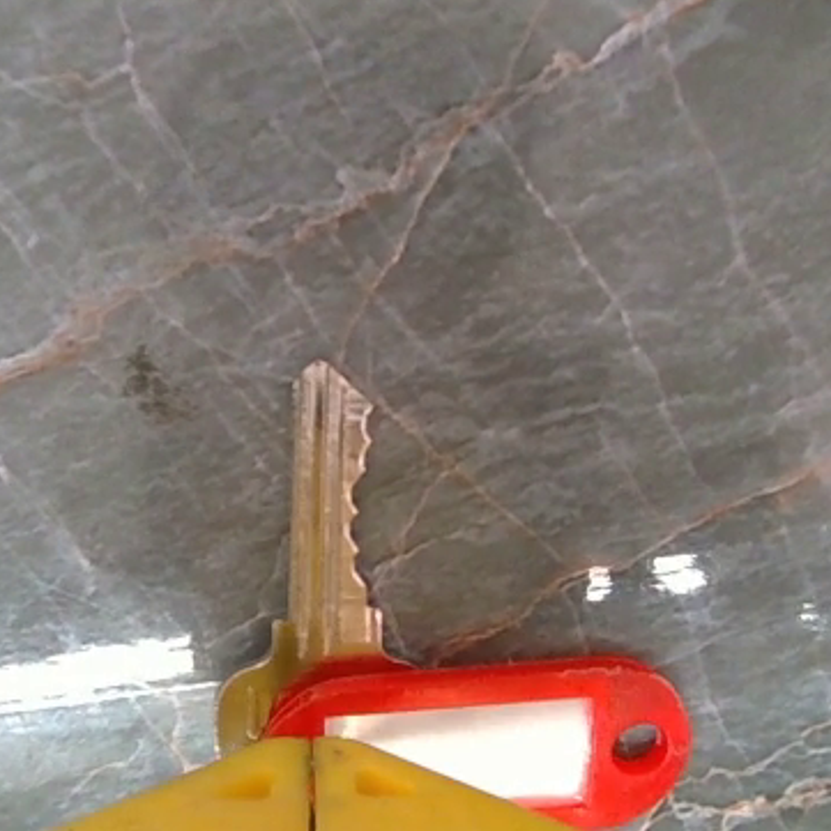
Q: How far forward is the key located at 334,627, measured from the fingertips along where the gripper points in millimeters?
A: The key located at 334,627: 13 millimeters.
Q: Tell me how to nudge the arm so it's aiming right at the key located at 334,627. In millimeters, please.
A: Jog 2 millimeters to the right and 9 millimeters up.
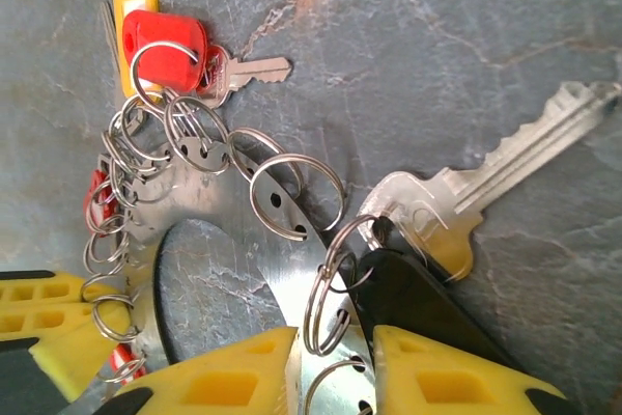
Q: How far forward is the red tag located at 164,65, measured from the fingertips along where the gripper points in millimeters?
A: The red tag located at 164,65: 54 millimeters.
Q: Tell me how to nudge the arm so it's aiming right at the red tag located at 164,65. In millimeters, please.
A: Jog 51 millimeters to the left and 54 millimeters up.
